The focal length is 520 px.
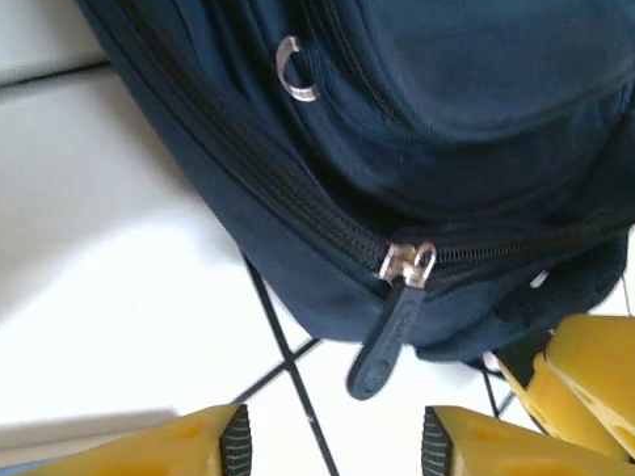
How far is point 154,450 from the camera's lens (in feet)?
0.240

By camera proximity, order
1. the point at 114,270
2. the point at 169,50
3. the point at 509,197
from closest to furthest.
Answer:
the point at 169,50
the point at 114,270
the point at 509,197

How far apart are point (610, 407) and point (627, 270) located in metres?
0.322

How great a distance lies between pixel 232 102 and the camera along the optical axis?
118mm

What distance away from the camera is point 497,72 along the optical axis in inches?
6.31

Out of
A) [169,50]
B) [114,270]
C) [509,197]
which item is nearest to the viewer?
[169,50]

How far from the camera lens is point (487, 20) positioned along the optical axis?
0.515 ft

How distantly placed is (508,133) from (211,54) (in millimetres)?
98

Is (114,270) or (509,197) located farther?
(509,197)

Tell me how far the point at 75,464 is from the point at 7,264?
0.063m

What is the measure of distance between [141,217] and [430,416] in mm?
88

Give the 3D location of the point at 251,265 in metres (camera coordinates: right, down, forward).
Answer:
(-0.020, 0.008, 0.158)

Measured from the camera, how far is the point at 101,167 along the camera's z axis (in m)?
0.129

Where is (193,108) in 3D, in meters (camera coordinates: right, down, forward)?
(-0.027, -0.029, 0.115)

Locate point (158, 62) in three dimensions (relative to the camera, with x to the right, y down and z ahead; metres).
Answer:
(-0.034, -0.038, 0.112)

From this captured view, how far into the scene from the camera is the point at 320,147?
0.134 m

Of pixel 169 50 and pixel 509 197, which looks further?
pixel 509 197

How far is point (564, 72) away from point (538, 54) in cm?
1.9

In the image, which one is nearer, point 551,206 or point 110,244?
point 110,244

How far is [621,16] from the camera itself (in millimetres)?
226

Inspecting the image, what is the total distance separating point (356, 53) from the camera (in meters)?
0.122

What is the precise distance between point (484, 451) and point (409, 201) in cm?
9.1

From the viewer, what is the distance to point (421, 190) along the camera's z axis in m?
0.157
